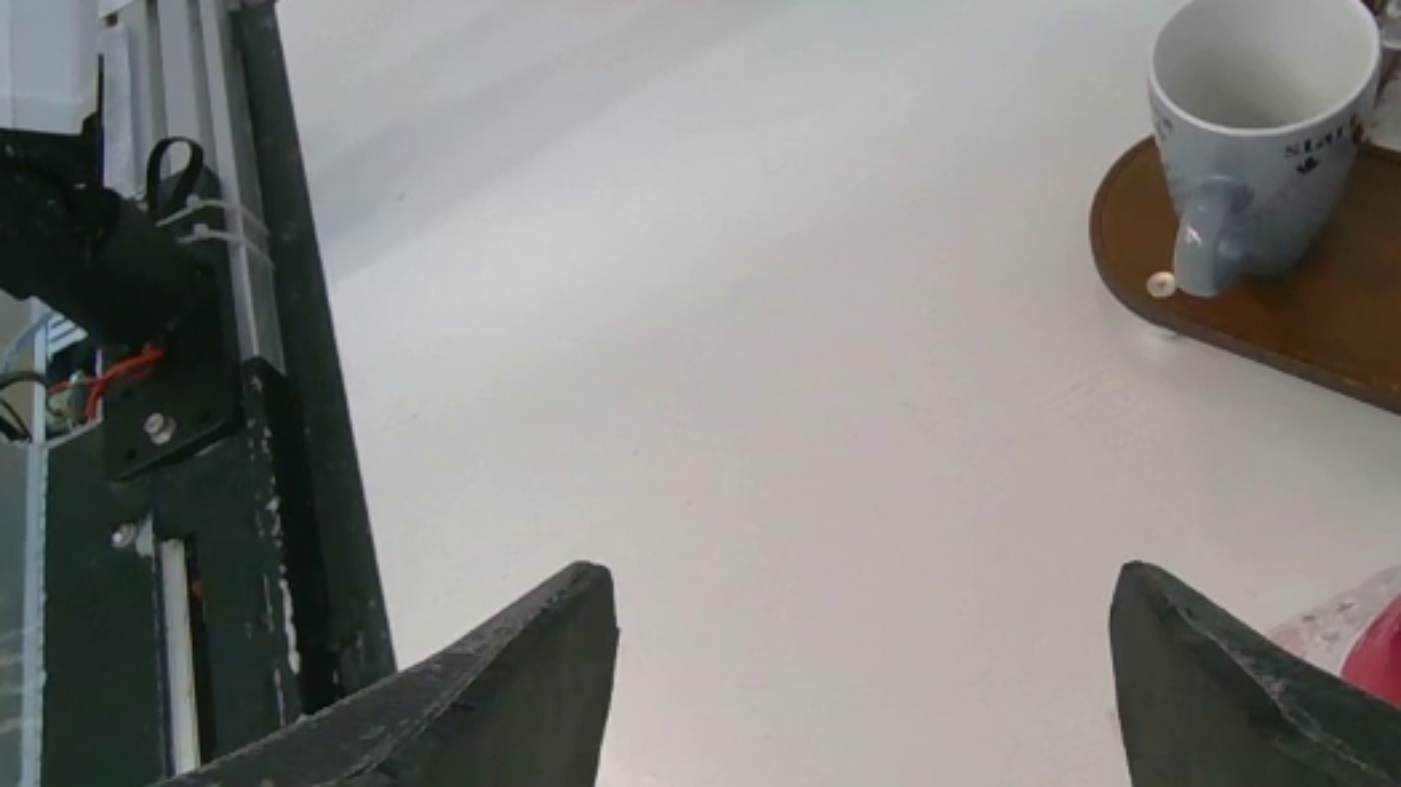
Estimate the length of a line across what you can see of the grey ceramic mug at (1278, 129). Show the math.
Actual size ≈ 6.1 cm
Edges: (1159, 144), (1368, 118)
Apparent size = √((1368 − 1159)² + (144 − 118)²) = 211 px
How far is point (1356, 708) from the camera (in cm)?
9.6
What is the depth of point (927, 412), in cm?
45.3
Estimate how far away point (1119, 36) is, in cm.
52.5
